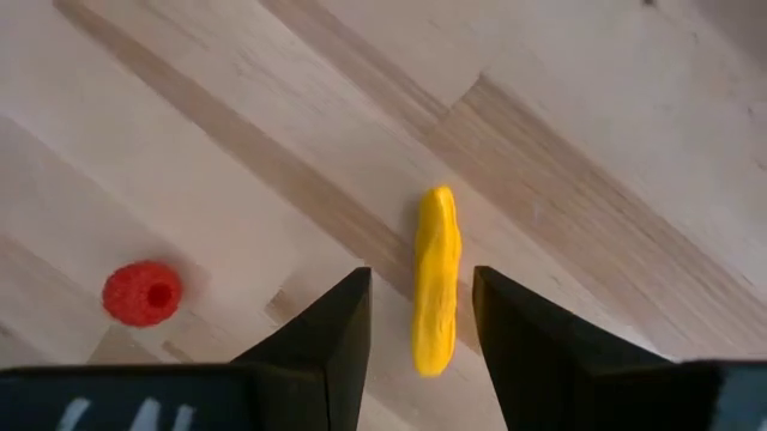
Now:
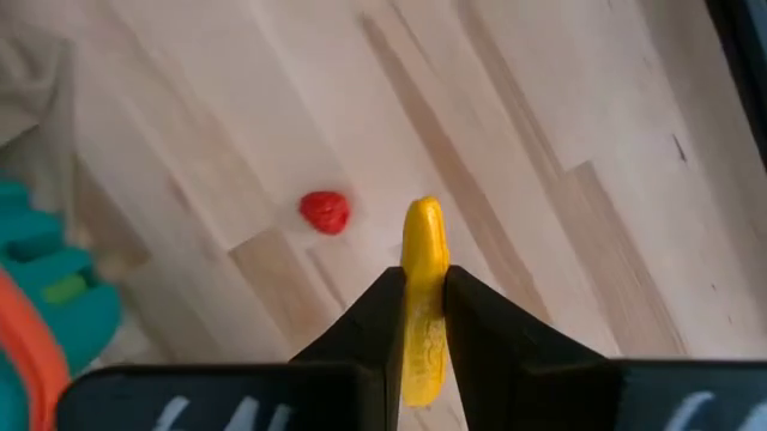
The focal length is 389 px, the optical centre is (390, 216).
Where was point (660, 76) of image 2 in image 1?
out of view
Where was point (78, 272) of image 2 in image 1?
out of view
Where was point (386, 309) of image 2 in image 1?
on the gripper
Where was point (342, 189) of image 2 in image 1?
[155, 252]
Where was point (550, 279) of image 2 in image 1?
hidden
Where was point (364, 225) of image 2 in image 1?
[207, 291]
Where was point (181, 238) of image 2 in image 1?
hidden
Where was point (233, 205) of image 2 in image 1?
[48, 316]
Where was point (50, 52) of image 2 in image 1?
out of view
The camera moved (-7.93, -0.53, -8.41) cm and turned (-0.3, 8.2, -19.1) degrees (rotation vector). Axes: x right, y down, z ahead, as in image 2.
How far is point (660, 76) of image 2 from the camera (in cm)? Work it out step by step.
Same point in image 1: out of view, so can't triangulate
Depth: about 18.0 cm
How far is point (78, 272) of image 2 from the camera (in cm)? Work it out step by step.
Same point in image 1: out of view, so can't triangulate
Depth: about 21.9 cm
